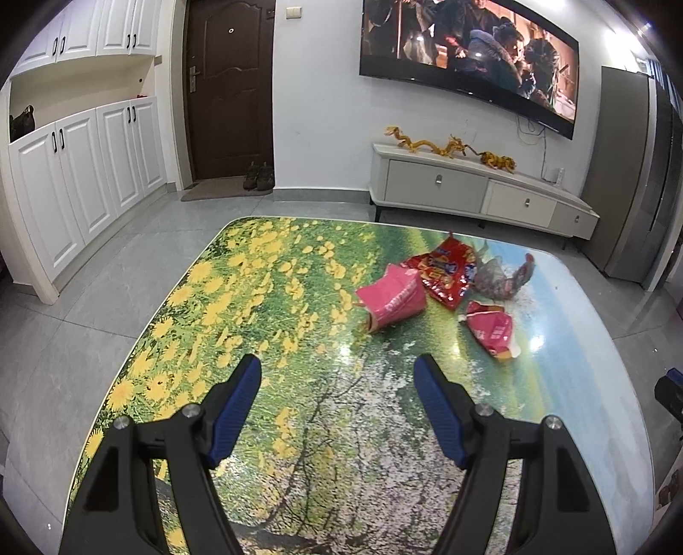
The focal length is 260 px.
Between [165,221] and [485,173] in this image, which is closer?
[485,173]

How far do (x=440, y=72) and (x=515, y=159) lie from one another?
2.554 ft

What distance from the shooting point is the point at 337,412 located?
0.17 metres

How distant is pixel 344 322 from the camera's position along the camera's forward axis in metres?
0.24

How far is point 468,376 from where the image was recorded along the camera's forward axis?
0.629 feet

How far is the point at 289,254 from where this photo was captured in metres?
0.32

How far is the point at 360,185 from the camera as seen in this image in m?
1.55

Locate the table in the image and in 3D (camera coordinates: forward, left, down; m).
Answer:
(265, 299), at (0.255, 0.073, 0.012)

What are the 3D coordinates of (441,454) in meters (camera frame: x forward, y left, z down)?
(0.143, -0.070, 0.114)

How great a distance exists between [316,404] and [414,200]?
1.31 metres

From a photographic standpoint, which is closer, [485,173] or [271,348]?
[271,348]

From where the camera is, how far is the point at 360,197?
1.59 meters

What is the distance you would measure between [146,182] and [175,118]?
1.953 feet

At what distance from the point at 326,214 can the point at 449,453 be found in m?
1.50

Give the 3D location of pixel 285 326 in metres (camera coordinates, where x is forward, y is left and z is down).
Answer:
(0.230, 0.047, 0.034)

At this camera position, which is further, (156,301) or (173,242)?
(173,242)

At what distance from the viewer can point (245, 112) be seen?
1679 millimetres

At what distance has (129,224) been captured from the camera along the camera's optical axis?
4.767ft
